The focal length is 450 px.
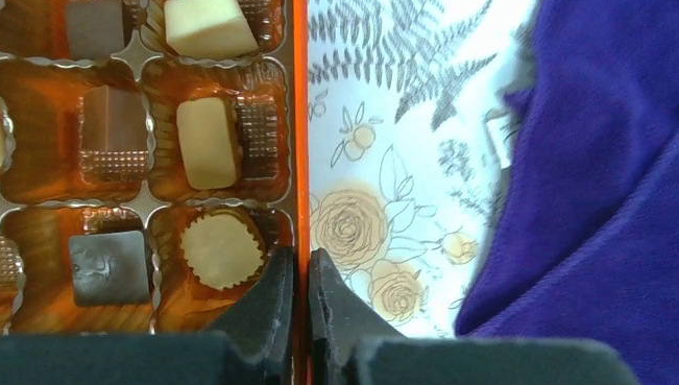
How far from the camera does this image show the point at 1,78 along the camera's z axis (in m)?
0.146

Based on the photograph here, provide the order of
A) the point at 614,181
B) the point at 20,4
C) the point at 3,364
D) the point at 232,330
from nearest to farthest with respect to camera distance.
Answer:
1. the point at 3,364
2. the point at 232,330
3. the point at 20,4
4. the point at 614,181

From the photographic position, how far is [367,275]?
21.5 cm

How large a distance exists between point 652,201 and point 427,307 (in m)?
0.106

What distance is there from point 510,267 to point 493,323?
1.20 inches

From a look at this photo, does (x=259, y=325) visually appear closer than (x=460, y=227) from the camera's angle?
Yes

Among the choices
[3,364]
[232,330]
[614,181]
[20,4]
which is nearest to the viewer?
[3,364]

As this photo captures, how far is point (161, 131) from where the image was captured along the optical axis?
161mm

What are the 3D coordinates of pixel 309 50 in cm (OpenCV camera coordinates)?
(-1.4, -6.4, 20.4)

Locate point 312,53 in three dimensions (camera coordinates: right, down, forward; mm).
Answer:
(-13, -62, 204)

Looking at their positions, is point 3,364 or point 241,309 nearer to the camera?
point 3,364

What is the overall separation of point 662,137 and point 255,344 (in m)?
0.212

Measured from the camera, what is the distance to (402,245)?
0.219 meters

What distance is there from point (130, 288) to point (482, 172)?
0.167 metres

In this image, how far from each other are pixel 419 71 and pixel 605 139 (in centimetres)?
8.6

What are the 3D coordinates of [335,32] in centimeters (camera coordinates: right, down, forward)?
(-0.2, -7.2, 20.6)

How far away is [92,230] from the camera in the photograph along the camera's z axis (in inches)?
6.40

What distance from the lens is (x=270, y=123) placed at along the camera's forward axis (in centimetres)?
16.7

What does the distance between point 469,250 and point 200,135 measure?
0.466ft

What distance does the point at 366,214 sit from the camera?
214mm

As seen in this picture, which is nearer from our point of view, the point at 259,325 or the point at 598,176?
the point at 259,325

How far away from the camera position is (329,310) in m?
0.090

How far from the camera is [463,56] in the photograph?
0.222m
